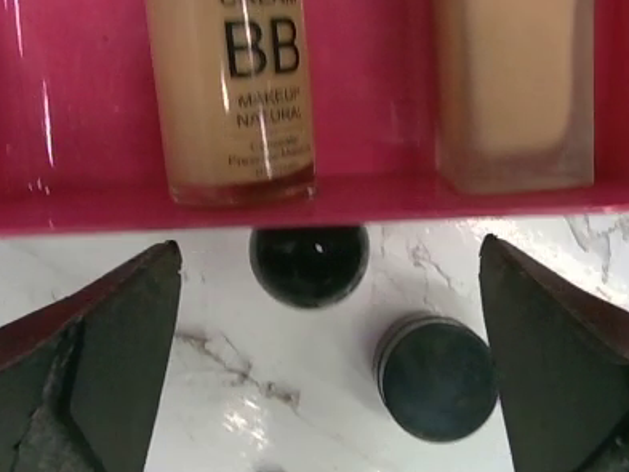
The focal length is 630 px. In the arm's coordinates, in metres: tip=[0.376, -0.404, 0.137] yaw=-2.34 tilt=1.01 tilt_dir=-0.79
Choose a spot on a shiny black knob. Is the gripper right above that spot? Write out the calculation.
Shiny black knob: pixel (311, 268)
Spot straight below the gripper: (328, 257)
Gap right in the image ≈ -0.004 m
Gap up in the image ≈ -0.003 m
Image right, in the arm's axes = (cos(yaw), sin(yaw)) = (cos(-2.34), sin(-2.34)) = (-0.696, -0.718)
Image up, in the arm's axes = (-sin(yaw), cos(yaw)) = (0.718, -0.696)
Move = gap right × image right + gap up × image up = -0.004 × (-0.696, -0.718) + (-0.003) × (0.718, -0.696) = (0.001, 0.005) m
New position = tip + move = (0.376, -0.404) + (0.001, 0.005) = (0.377, -0.399) m
Length of the move = √(0.001² + 0.005²) = 0.005 m
Lined up (within 0.02 m)? 0.005 < 0.02, so yes
